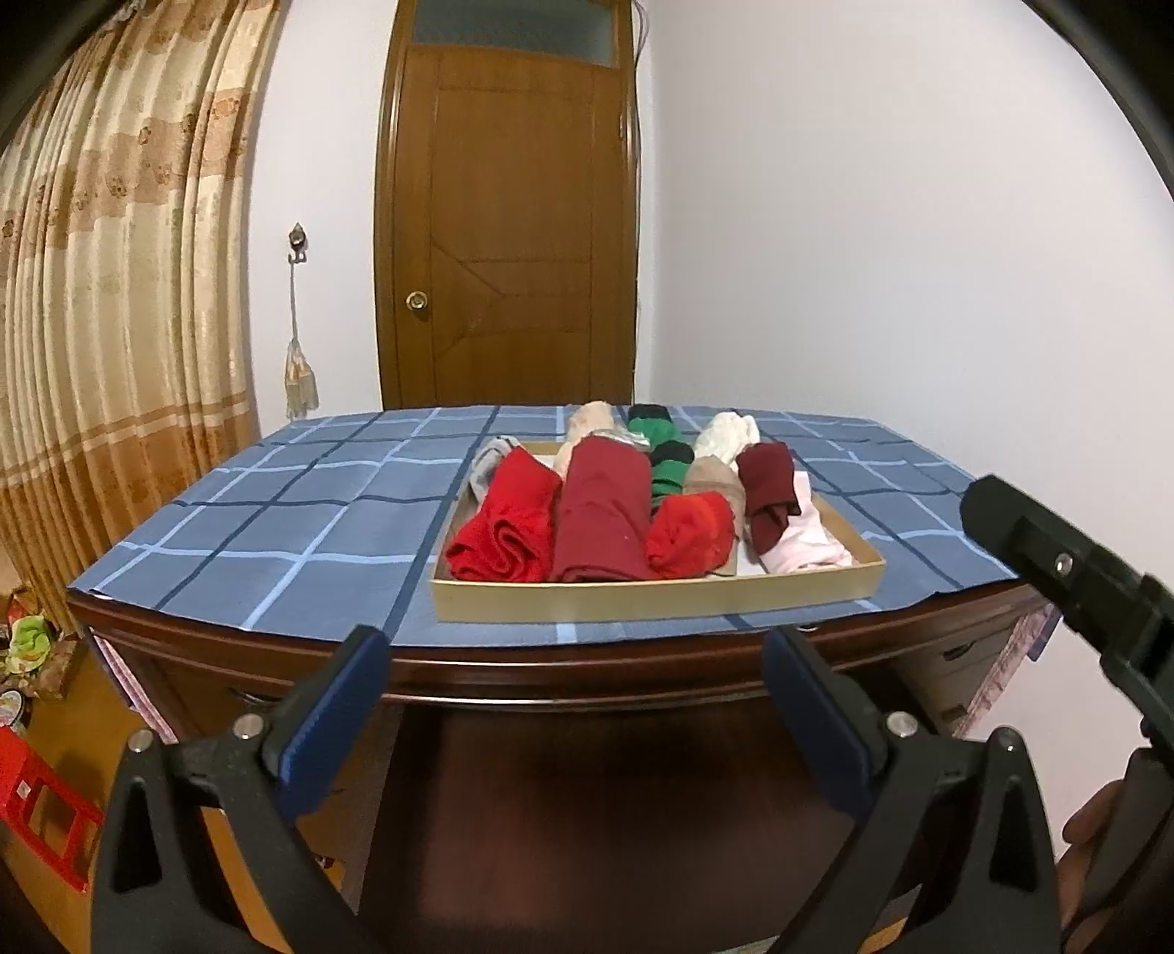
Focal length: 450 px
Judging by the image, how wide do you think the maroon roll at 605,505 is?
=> 2.4 inches
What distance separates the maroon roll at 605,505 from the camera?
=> 10.9 inches
